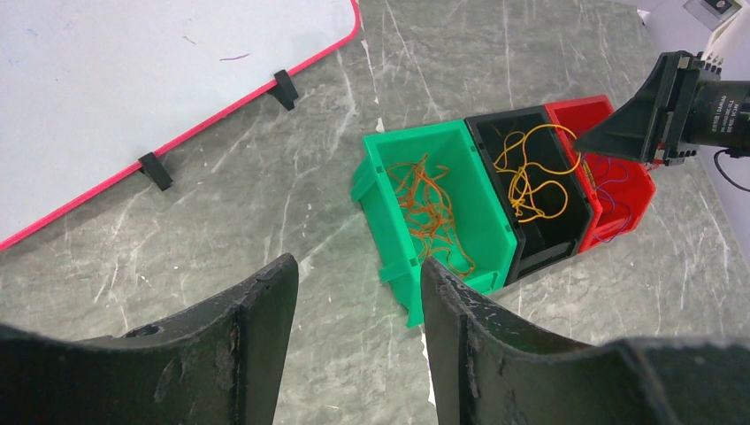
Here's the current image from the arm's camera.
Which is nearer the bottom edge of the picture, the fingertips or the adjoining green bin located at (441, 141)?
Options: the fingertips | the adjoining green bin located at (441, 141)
the fingertips
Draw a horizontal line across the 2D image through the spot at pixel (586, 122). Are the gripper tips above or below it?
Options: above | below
below
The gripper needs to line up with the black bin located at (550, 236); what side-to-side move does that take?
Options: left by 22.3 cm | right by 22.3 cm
right by 22.3 cm
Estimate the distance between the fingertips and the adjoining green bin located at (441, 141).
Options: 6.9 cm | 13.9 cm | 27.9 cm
27.9 cm
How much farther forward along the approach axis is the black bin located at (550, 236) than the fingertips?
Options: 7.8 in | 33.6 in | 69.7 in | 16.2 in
7.8 in
